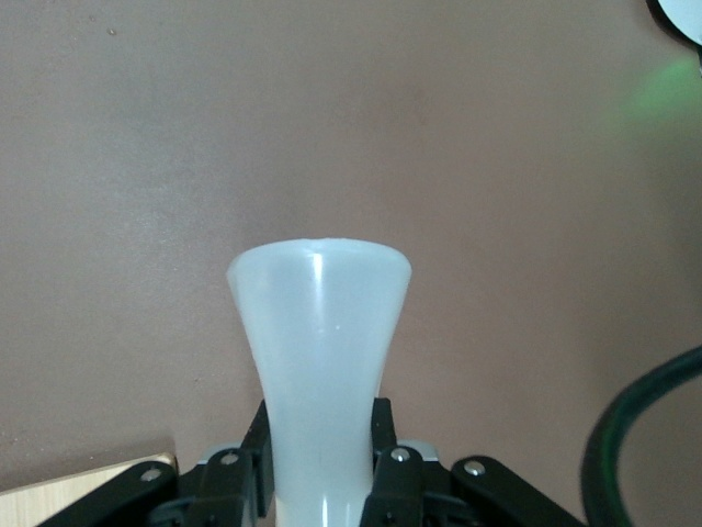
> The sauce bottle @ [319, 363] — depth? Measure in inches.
Maybe 5.3 in.
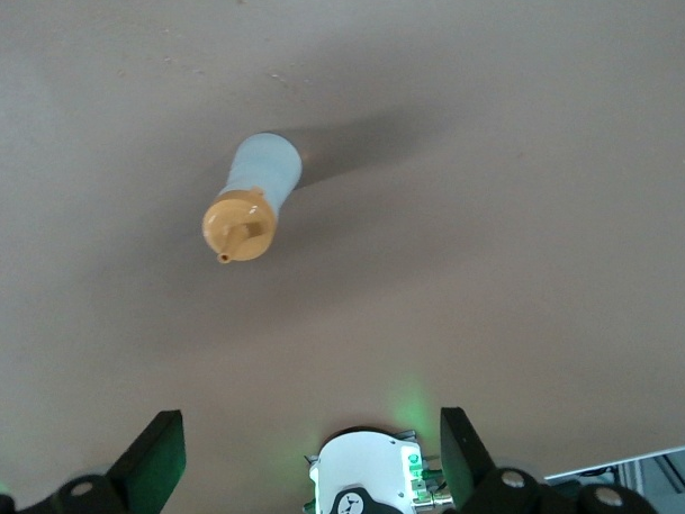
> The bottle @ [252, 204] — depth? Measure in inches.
Maybe 12.8 in.
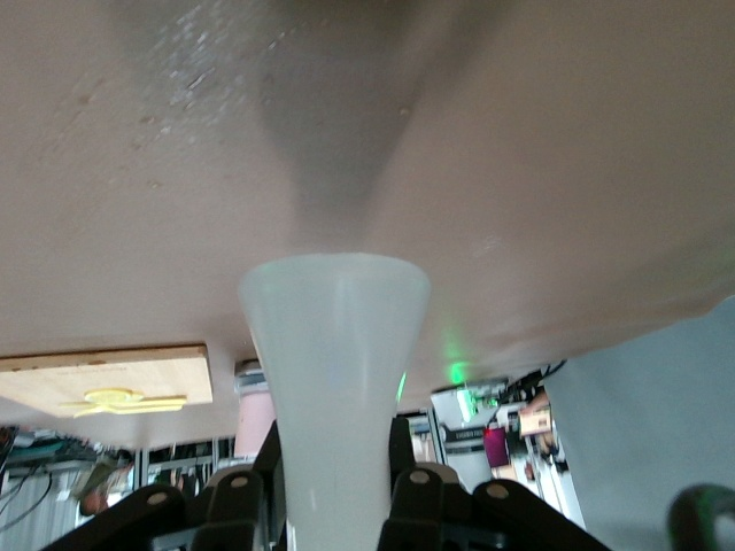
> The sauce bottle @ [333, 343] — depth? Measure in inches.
Maybe 5.5 in.
